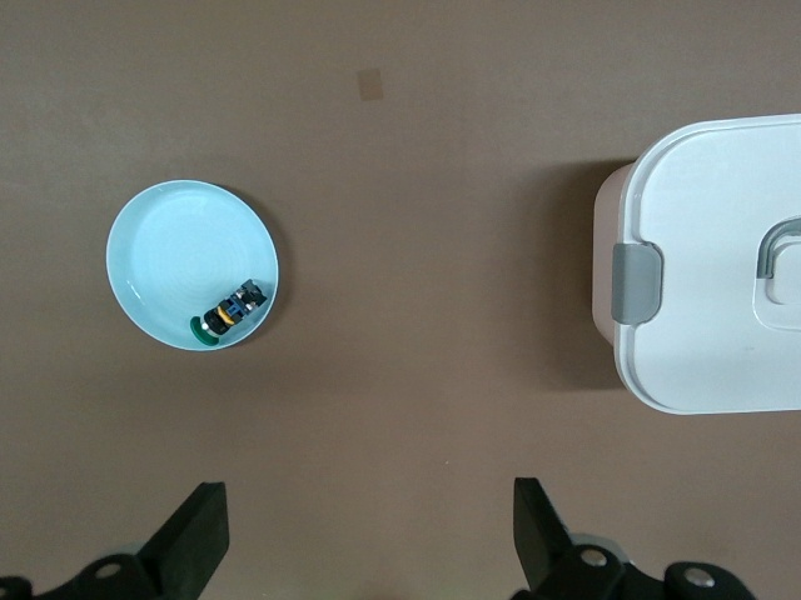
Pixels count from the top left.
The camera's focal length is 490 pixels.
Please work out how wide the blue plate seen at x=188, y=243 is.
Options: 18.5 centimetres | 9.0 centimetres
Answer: 18.5 centimetres
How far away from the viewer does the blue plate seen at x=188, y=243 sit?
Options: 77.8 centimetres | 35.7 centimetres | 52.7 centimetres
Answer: 52.7 centimetres
